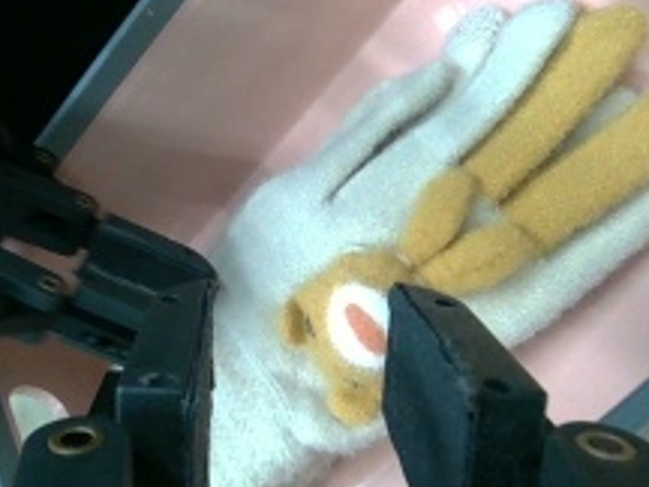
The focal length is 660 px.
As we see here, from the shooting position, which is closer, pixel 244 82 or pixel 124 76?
pixel 124 76

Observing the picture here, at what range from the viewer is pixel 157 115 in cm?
24.4

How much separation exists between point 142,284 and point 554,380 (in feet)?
0.421

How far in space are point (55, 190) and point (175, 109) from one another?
66 mm

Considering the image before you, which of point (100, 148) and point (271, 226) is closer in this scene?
point (271, 226)

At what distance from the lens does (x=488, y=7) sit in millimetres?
242

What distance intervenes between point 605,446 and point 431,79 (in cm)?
16.7

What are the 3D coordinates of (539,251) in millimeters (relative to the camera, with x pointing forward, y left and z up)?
(193, -59, -2)

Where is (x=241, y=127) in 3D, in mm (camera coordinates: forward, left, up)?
(272, 35, 48)

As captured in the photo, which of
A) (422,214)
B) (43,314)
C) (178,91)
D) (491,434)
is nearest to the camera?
(491,434)

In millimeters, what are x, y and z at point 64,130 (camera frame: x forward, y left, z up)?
(227, 93, 41)

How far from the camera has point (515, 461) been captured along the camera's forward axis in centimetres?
7.6

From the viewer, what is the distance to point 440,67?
0.737 ft

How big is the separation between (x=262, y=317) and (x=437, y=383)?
0.122m

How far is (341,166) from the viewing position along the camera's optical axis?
21.6 centimetres

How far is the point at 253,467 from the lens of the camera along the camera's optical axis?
20.0 centimetres

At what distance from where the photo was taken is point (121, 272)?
0.201 m

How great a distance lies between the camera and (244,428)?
20.2 centimetres

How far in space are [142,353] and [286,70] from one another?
20.7cm

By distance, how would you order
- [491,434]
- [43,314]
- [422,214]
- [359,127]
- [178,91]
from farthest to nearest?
[178,91], [359,127], [422,214], [43,314], [491,434]

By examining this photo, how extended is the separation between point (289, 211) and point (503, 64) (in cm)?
7.9

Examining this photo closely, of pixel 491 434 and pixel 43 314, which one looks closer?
pixel 491 434

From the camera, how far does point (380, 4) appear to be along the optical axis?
0.271 m
